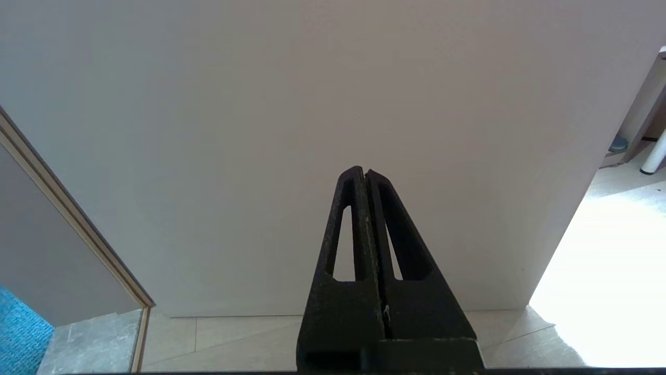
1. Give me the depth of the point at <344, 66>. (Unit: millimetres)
460 millimetres
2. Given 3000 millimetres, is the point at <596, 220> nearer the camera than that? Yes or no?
Yes
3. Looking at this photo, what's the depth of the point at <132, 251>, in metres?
0.724 metres
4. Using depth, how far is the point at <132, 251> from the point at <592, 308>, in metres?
1.098 metres
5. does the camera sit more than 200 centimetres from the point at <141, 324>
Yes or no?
No
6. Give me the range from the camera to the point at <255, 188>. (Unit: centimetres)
60.5 centimetres
